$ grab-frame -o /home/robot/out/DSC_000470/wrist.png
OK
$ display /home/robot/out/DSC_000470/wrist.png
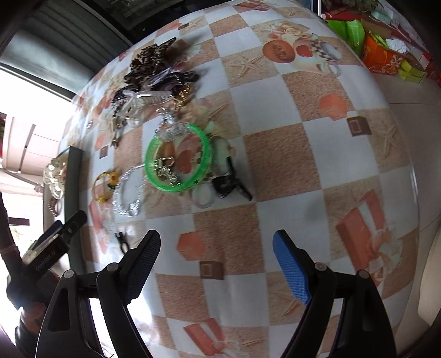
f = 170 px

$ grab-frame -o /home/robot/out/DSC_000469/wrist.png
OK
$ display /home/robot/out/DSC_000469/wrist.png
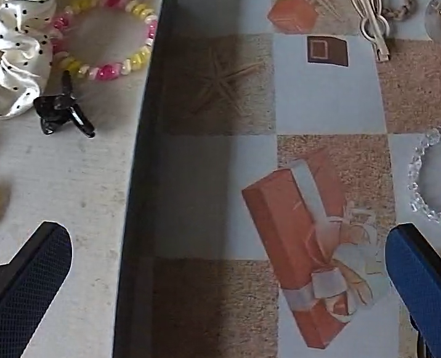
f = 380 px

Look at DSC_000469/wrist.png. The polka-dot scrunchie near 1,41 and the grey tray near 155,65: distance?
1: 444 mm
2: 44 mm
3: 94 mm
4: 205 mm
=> 3
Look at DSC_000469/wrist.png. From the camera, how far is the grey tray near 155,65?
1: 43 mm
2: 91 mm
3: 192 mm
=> 3
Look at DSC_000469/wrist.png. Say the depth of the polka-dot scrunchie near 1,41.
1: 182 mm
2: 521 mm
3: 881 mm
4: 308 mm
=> 1
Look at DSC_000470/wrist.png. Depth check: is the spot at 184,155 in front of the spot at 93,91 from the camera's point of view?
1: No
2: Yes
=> 2
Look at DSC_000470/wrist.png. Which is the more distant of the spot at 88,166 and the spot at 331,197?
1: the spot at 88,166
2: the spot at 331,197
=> 1
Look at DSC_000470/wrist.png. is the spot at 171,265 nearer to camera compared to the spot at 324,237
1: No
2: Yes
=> 1
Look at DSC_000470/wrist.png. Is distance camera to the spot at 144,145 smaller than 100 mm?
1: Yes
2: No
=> 2
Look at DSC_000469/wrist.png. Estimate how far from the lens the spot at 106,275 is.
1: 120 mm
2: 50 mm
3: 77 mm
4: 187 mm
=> 4
